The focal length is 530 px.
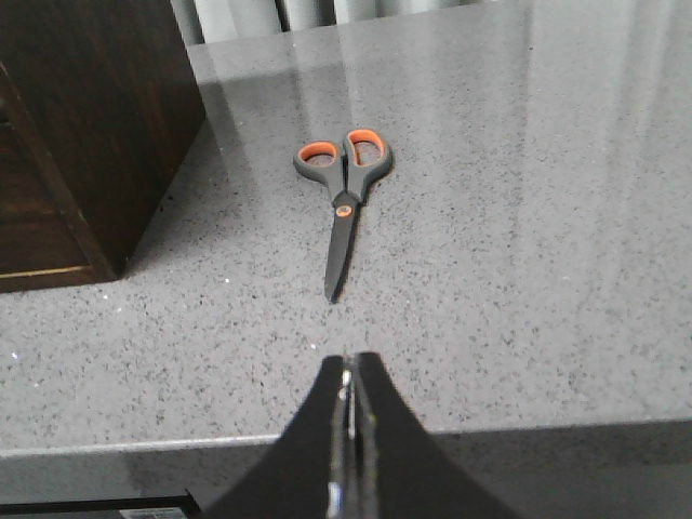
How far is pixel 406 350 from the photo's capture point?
0.275 metres

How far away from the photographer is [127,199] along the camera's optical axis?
37.1 cm

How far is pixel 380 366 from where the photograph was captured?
10.4 cm

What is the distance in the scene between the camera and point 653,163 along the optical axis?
37.2 centimetres

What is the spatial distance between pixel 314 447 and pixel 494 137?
39.3cm

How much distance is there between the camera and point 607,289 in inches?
11.35

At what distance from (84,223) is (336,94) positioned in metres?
0.304

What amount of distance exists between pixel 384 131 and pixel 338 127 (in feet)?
0.150

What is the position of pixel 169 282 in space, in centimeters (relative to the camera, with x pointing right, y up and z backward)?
(-11.8, -2.2, -34.6)

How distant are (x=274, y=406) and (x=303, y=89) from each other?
401mm

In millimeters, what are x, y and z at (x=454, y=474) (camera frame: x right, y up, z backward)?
(14, -30, -70)

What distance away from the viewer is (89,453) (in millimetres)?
258

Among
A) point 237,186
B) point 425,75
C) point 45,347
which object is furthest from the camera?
point 425,75

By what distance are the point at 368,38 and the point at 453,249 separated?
433 millimetres

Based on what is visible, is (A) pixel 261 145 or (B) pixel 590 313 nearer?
(B) pixel 590 313

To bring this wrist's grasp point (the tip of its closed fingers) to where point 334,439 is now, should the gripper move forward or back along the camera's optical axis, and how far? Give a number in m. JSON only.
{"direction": "back", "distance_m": 0.038}

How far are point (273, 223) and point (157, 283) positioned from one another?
0.293 ft

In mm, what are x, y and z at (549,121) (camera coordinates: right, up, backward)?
(165, 104, -439)

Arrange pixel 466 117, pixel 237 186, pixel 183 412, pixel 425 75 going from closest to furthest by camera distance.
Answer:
1. pixel 183 412
2. pixel 237 186
3. pixel 466 117
4. pixel 425 75

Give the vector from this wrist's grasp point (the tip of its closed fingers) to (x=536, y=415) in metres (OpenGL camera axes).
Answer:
(0.082, -0.042, -0.118)

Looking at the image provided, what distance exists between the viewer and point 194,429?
0.257m

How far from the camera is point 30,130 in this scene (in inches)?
11.19

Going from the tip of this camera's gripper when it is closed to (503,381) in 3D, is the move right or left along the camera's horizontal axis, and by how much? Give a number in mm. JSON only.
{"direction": "right", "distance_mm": 72}

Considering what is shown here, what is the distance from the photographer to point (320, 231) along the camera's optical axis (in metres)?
0.367

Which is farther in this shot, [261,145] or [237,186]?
[261,145]

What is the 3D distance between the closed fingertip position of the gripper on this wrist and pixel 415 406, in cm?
14.2

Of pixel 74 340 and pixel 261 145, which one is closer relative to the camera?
pixel 74 340
